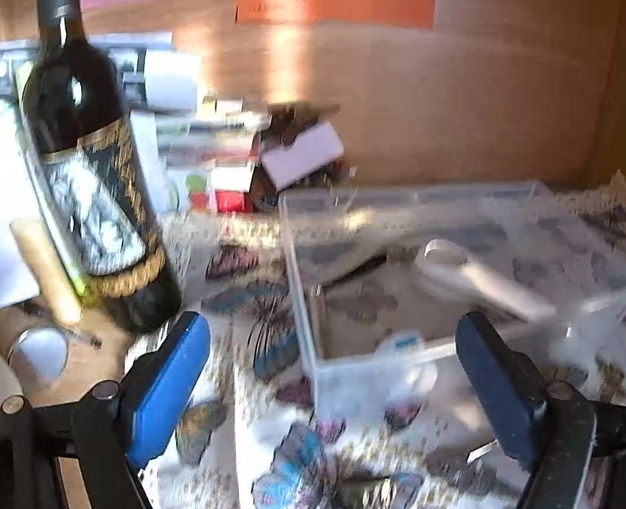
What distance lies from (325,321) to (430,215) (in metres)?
0.18

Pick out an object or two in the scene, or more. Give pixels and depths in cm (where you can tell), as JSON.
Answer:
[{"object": "clear plastic bin", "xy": [316, 358]}, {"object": "small white plug adapter", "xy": [404, 346]}, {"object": "small round mirror", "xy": [39, 352]}, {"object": "wine bottle", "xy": [92, 151], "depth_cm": 17.1}, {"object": "butterfly cloth", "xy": [334, 488], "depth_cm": 17.6}]

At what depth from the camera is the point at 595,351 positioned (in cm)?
23.2

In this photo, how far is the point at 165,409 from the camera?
81 millimetres

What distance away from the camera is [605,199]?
0.39 metres

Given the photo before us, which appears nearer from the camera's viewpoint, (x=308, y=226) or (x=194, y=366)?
(x=194, y=366)

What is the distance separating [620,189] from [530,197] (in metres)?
0.22

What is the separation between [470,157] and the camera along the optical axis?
1.396ft

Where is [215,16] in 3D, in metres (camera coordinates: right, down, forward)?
(-0.098, -0.226, 0.285)

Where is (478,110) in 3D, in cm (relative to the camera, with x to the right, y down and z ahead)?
(20.3, -17.4, 38.5)

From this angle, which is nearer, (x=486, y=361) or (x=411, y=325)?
(x=486, y=361)

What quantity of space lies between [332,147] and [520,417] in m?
0.29

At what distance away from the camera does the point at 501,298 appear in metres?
0.26

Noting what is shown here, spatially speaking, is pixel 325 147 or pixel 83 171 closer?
pixel 83 171

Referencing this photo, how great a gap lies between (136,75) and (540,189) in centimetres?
36.3

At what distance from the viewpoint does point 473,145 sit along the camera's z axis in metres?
0.41

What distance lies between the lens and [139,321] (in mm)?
255

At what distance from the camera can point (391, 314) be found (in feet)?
0.91
